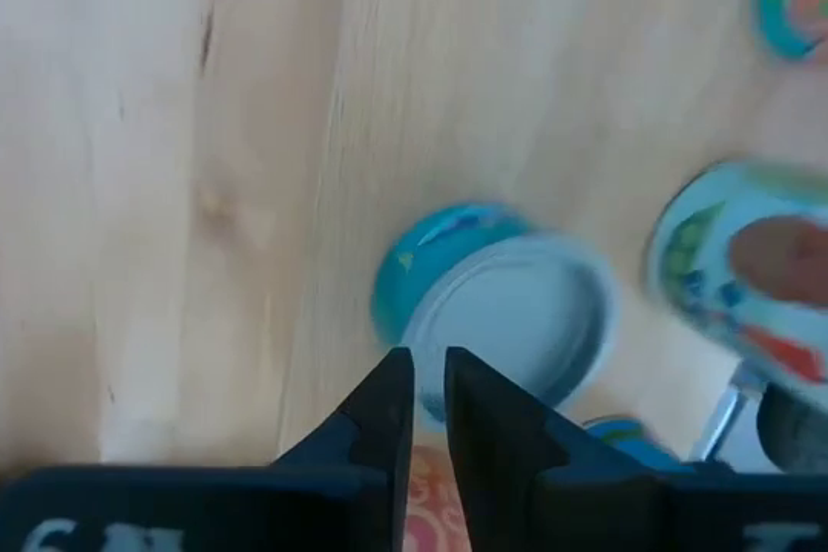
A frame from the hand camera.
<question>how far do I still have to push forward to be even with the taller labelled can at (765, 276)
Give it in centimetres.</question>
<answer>3.1</answer>
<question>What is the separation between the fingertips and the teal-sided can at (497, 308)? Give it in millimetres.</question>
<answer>46</answer>
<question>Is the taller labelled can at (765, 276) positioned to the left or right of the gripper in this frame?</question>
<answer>right</answer>
